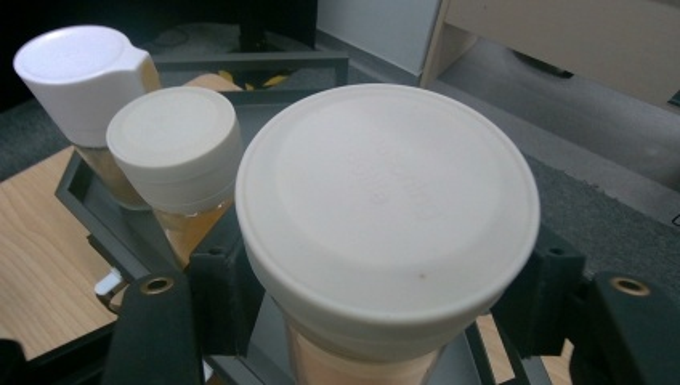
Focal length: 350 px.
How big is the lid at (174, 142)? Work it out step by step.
Actual span ≈ 5.8 cm
Edge pixels: (162, 91), (192, 212)
Apparent span = sqrt((192 - 162)^2 + (212 - 91)^2) = 125 px
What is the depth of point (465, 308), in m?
0.053
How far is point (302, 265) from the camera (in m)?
0.057
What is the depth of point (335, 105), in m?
0.080
